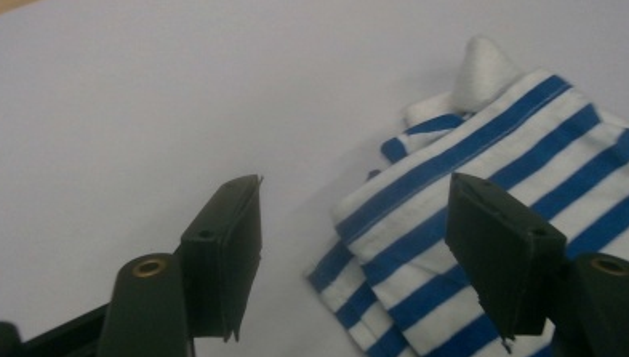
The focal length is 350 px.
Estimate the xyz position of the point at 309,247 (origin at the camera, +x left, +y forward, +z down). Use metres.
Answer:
(0.002, 0.150, 0.030)

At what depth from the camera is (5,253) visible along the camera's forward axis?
149 mm

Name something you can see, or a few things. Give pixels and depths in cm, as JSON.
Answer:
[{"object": "striped cloth", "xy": [540, 162], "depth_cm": 14.7}]

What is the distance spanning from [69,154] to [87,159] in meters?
0.010

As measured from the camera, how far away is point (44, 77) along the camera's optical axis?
0.203m

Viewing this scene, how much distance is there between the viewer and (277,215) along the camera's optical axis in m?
0.157

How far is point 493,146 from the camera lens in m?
0.150

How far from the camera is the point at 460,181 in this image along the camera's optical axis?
94 millimetres

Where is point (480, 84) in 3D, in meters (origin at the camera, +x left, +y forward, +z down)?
(-0.081, 0.167, -0.046)

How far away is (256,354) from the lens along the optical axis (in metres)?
0.129

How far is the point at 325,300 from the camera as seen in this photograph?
13.8 centimetres

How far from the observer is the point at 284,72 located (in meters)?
0.203

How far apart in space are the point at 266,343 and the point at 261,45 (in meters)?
0.169

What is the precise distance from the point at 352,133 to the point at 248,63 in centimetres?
7.9

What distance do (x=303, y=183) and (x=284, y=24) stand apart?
12.0cm

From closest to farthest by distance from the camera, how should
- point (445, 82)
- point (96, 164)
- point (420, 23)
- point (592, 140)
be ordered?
point (592, 140), point (96, 164), point (445, 82), point (420, 23)

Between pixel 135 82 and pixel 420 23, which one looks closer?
pixel 135 82

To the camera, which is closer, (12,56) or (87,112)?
(87,112)
